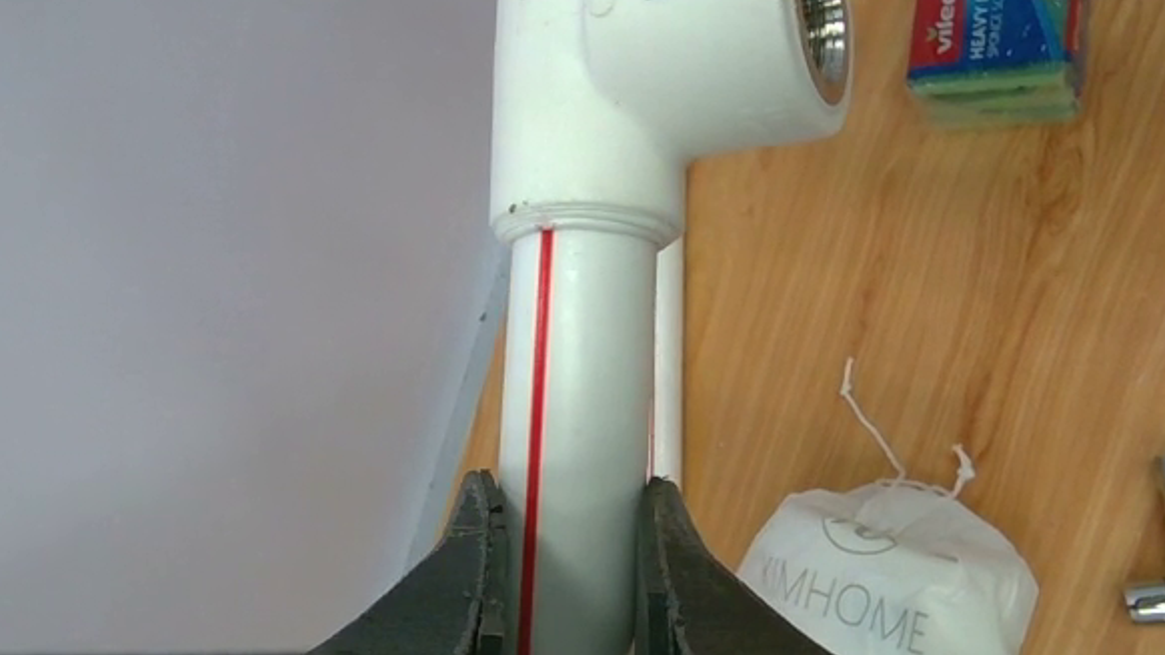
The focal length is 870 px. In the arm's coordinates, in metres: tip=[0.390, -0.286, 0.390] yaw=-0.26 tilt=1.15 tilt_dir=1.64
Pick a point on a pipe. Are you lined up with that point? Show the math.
Pipe: pixel (671, 61)
Spot straight below the gripper: (1004, 519)
Error right in the image ≈ 0.029 m (as if seen from straight overhead; perspective puts the point's pixel left of the landing spot)
Error up in the image ≈ 0.063 m
Image right, in the arm's axes = (cos(yaw), sin(yaw)) = (cos(-0.26), sin(-0.26)) = (0.966, -0.257)
Image up, in the arm's axes = (-sin(yaw), cos(yaw)) = (0.257, 0.966)
Move = error right × image right + error up × image up = 0.029 × (0.966, -0.257) + 0.063 × (0.257, 0.966) = (0.044, 0.053) m
Goal = tip + move = (0.390, -0.286) + (0.044, 0.053) = (0.434, -0.233) m
Distance to move = √(0.044² + 0.053²) = 0.069 m
Lined up (within 0.02 m)? 0.069 ≥ 0.02, so no
